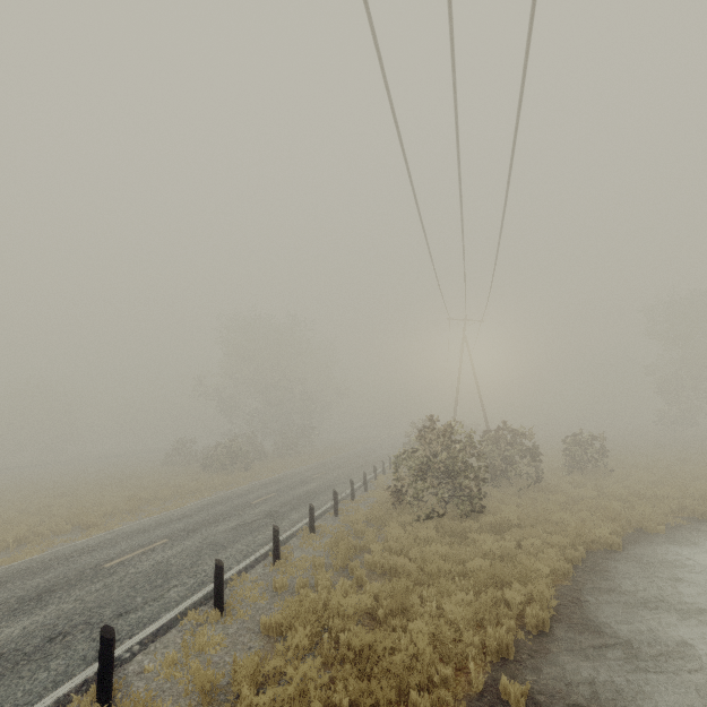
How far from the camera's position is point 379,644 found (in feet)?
18.2

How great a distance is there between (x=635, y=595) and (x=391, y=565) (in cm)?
534

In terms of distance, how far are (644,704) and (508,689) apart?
1841 millimetres

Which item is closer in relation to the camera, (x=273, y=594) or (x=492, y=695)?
(x=492, y=695)

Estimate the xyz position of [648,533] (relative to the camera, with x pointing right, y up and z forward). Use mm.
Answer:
(9380, -5754, 11453)

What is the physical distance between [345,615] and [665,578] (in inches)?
309

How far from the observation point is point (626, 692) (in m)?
5.21

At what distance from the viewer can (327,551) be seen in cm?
1081

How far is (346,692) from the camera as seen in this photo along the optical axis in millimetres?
5006

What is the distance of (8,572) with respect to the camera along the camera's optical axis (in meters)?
9.89

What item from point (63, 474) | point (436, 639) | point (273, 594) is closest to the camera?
point (436, 639)

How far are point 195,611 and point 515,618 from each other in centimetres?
645

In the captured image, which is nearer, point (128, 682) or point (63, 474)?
point (128, 682)

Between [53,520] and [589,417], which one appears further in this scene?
[589,417]

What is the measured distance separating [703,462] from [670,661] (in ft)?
75.2

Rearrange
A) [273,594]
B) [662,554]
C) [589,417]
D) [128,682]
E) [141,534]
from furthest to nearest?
1. [589,417]
2. [141,534]
3. [662,554]
4. [273,594]
5. [128,682]

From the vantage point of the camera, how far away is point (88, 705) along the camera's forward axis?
5.04 meters

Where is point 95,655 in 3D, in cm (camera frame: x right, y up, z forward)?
(-433, -508, 603)

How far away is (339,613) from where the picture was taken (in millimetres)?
6689

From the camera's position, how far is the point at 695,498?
1411 centimetres

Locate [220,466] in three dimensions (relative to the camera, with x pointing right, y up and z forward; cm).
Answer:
(-1068, -913, 2888)

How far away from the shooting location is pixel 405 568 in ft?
28.6

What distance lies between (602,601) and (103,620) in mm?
10218
